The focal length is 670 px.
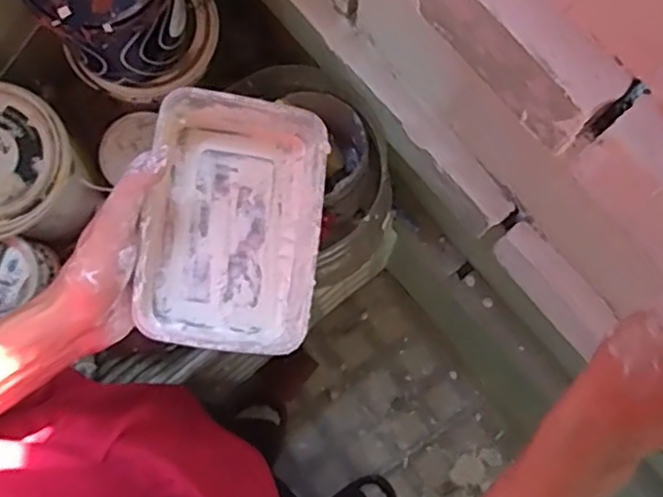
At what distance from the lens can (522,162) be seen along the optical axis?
0.691 meters

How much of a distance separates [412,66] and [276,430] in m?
0.919

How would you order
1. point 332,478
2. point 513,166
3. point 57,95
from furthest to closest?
point 332,478 > point 57,95 > point 513,166

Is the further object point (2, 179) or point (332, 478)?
point (332, 478)

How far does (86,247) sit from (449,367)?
113.7cm

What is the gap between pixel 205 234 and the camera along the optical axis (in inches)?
18.67

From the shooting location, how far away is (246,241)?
48.2 centimetres

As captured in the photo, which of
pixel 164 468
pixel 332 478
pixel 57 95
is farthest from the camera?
pixel 332 478

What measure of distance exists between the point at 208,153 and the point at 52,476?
23.4 centimetres

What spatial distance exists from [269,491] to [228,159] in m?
0.266

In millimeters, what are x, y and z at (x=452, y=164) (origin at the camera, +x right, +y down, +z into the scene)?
(131, -91, 724)

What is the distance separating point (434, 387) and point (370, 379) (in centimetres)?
13.8

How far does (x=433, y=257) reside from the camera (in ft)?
3.265

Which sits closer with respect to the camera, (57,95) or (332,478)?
(57,95)

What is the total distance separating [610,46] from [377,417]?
43.81 inches

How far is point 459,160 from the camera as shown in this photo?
720mm

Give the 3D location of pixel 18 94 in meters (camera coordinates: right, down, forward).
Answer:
(-0.372, -0.183, 0.795)

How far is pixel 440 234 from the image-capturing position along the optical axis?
3.207ft

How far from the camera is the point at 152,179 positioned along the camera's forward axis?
41.8cm

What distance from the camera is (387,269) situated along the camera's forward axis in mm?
1466

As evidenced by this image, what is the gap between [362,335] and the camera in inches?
57.12

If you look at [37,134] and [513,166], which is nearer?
[513,166]

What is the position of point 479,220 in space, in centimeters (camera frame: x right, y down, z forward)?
(16.0, -3.0, 72.3)
